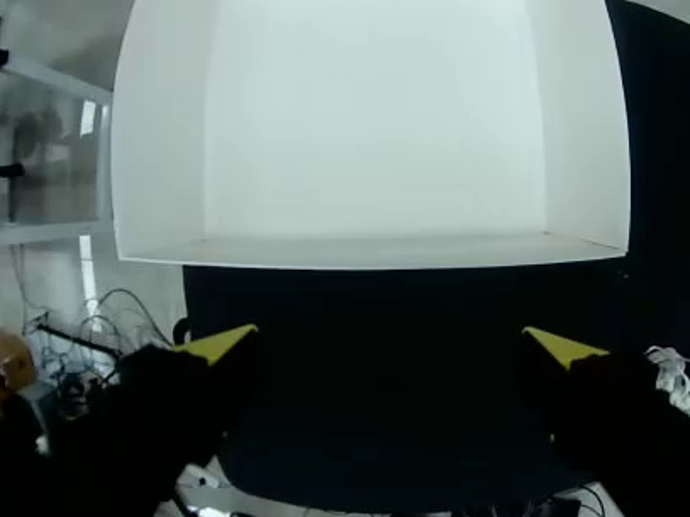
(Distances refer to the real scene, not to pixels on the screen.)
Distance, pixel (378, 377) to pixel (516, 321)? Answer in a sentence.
Measured in 3D, the distance from pixel (378, 377) to pixel (516, 321) is 16.0 cm.

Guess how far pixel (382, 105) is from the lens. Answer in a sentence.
Relative to the camera, pixel (382, 105) sits at a depth of 32.8 cm.

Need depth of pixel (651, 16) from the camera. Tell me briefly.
Measured from the camera, pixel (651, 16) is 25.8 cm away.

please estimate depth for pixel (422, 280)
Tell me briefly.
The camera sees pixel (422, 280) at a depth of 35.4 cm.

